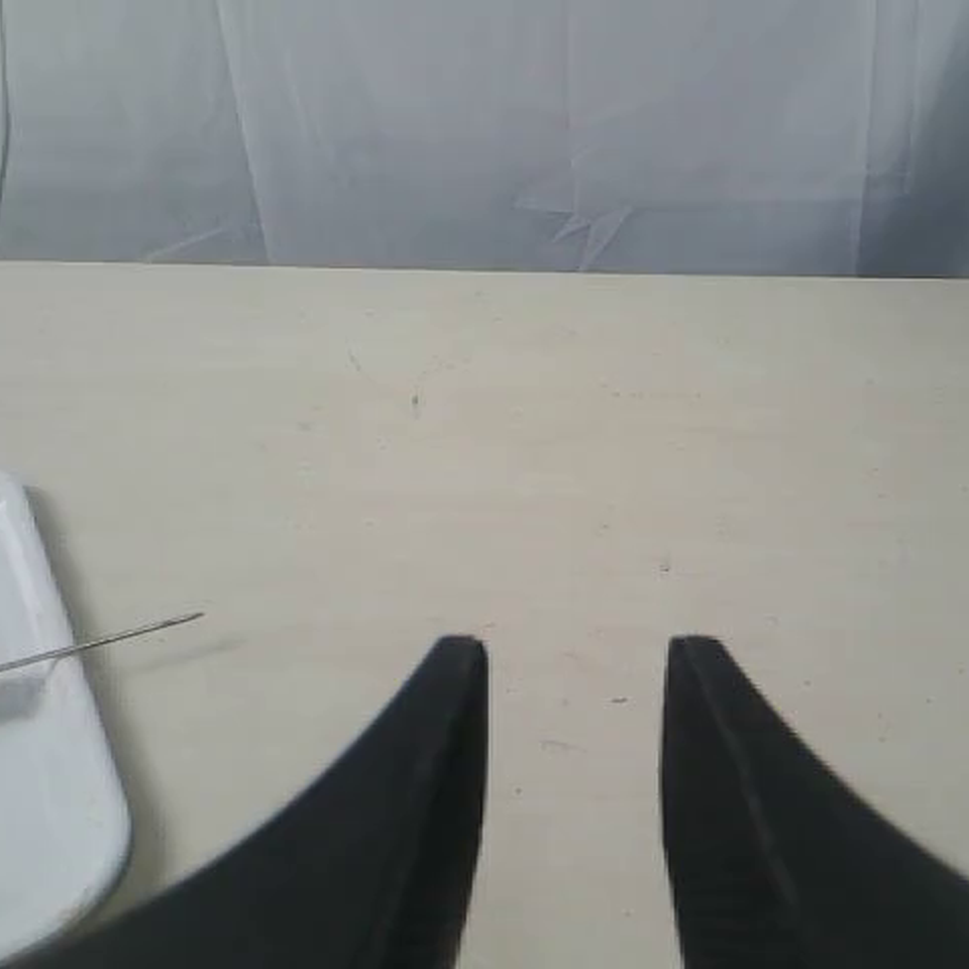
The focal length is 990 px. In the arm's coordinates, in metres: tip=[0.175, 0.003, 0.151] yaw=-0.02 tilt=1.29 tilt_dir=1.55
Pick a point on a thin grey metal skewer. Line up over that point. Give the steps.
Thin grey metal skewer: pixel (154, 626)
Where the gripper would land: below the picture
Offset right in the picture ≈ -0.162 m
Offset up in the picture ≈ 0.192 m
Picture right, in the arm's axes = (cos(yaw), sin(yaw)) = (cos(-0.02), sin(-0.02)) = (1.000, -0.020)
Picture up, in the arm's axes = (-sin(yaw), cos(yaw)) = (0.020, 1.000)
Move = offset right × picture right + offset up × picture up = -0.162 × (1.000, -0.020) + 0.192 × (0.020, 1.000) = (-0.158, 0.195) m
Goal = tip + move = (0.175, 0.003) + (-0.158, 0.195) = (0.017, 0.198) m
Length of the move = √((-0.158)² + 0.195²) = 0.251 m
Lined up before moving (within 0.02 m)? 0.251 ≥ 0.02, so no
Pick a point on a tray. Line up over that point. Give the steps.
Tray: pixel (33, 802)
Where the gripper would land: below the picture
Offset right in the picture ≈ -0.171 m
Offset up in the picture ≈ 0.112 m
Picture right, in the arm's axes = (cos(yaw), sin(yaw)) = (cos(-0.02), sin(-0.02)) = (1.000, -0.020)
Picture up, in the arm's axes = (-sin(yaw), cos(yaw)) = (0.020, 1.000)
Move = offset right × picture right + offset up × picture up = -0.171 × (1.000, -0.020) + 0.112 × (0.020, 1.000) = (-0.169, 0.115) m
Goal = tip + move = (0.175, 0.003) + (-0.169, 0.115) = (0.006, 0.118) m
Length of the move = √((-0.169)² + 0.115²) = 0.204 m
Lined up before moving (within 0.02 m)? 0.204 ≥ 0.02, so no
